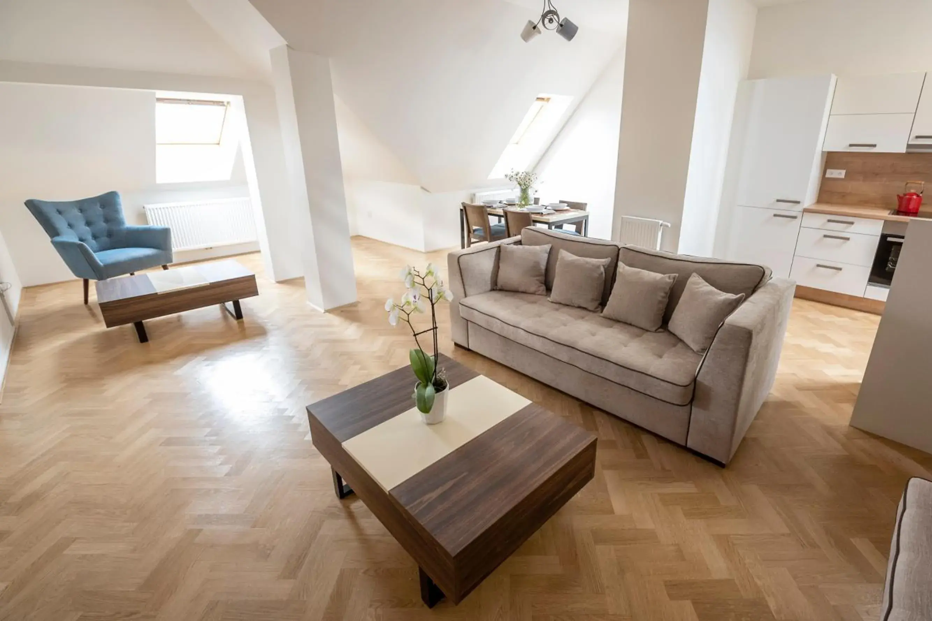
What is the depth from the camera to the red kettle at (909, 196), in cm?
377.7
